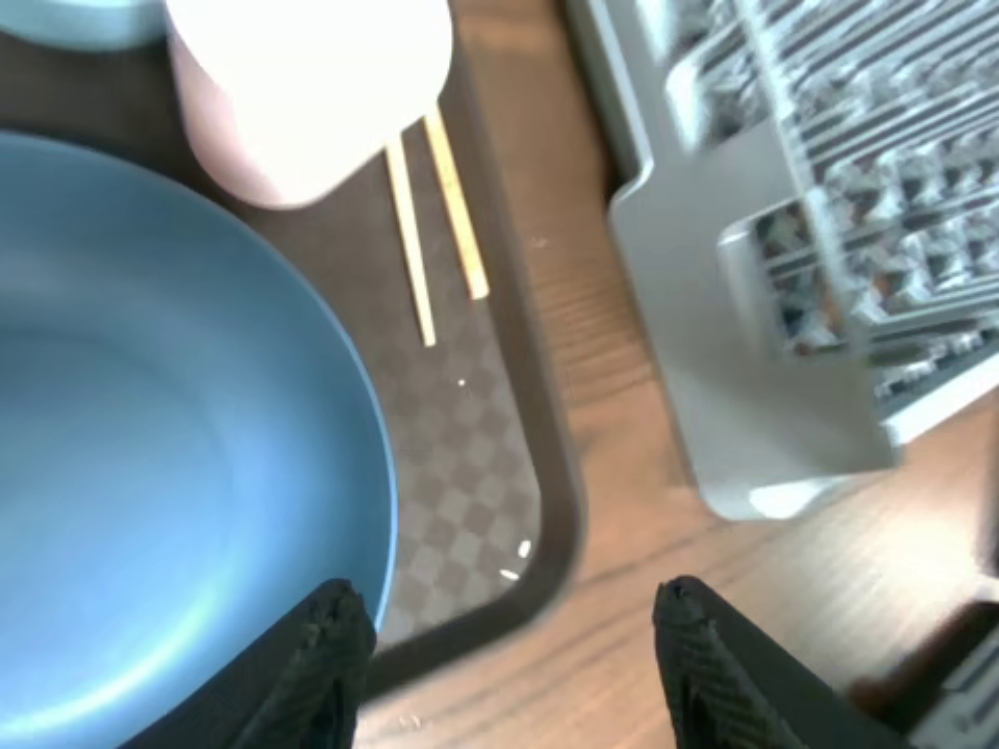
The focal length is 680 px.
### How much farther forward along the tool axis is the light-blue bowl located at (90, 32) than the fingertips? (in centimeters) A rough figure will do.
18

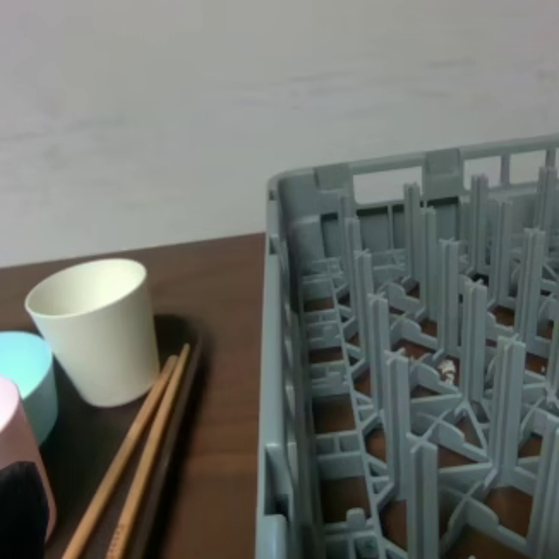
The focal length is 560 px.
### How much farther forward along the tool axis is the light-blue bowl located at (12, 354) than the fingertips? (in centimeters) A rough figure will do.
26

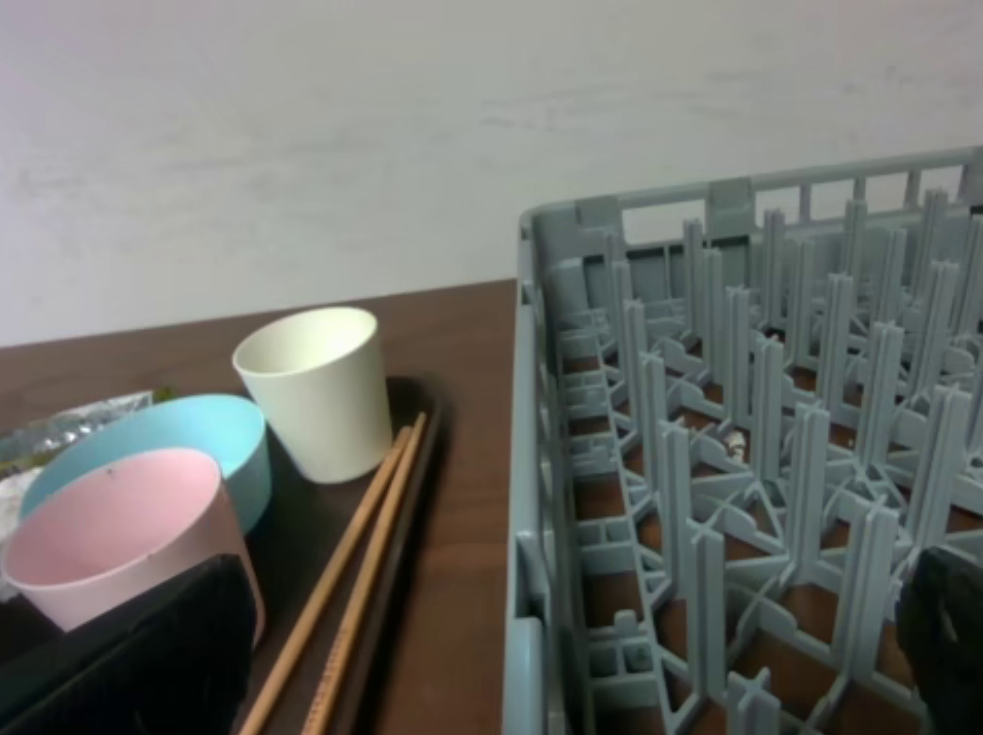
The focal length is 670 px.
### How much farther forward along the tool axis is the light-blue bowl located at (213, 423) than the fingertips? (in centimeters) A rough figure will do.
27

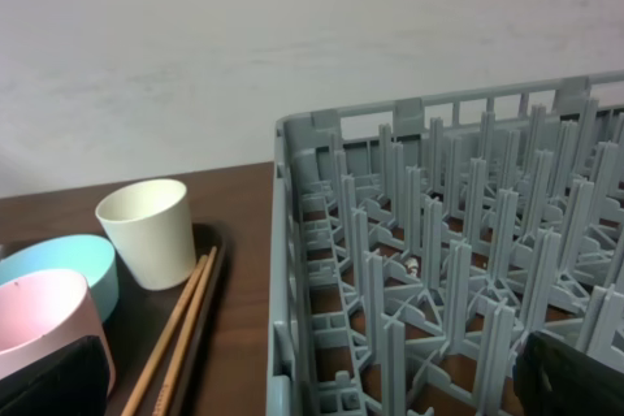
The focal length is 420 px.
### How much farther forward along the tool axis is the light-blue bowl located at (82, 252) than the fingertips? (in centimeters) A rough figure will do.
27

